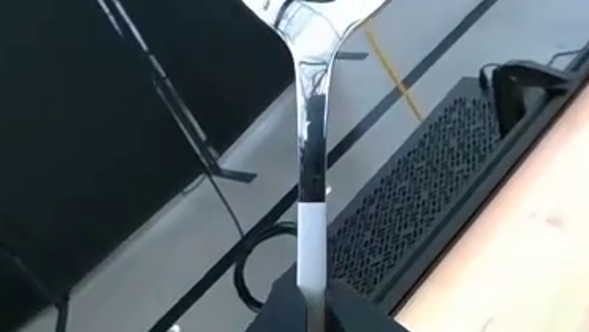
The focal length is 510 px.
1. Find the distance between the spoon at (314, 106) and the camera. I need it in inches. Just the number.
4.0
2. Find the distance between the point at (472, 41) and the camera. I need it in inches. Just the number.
83.8
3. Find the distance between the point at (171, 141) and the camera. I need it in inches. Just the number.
82.8
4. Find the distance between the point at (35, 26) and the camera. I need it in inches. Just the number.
66.4
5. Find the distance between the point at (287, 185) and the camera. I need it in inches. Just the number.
76.6
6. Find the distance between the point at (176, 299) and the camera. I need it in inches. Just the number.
68.6
